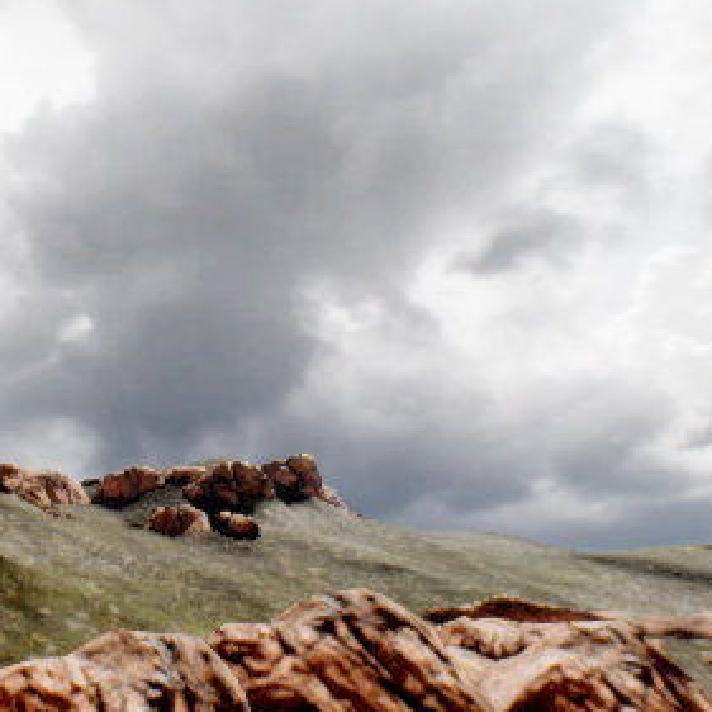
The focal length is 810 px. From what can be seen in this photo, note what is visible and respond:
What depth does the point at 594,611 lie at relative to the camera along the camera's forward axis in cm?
7661

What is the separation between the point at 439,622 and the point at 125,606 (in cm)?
2764

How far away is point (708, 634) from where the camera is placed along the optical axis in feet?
261

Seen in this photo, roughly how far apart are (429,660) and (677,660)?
100 ft

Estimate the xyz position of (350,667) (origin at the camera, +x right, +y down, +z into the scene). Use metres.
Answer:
(-1.04, 16.49, 46.22)

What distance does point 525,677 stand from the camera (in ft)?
163

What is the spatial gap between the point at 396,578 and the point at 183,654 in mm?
48810

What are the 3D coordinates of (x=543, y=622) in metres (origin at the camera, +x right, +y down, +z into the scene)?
(13.90, 21.48, 74.29)

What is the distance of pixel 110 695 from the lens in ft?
106

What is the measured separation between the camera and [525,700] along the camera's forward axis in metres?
48.1

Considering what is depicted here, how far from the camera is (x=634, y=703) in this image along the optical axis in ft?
164

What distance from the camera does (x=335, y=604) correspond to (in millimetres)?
52111

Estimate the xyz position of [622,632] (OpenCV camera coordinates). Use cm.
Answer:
(1528, 1682, 5735)

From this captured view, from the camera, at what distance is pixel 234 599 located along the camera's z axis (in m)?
69.9

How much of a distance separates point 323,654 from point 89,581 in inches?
1031

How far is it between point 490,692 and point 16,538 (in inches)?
1662

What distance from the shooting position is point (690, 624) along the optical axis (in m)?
81.2
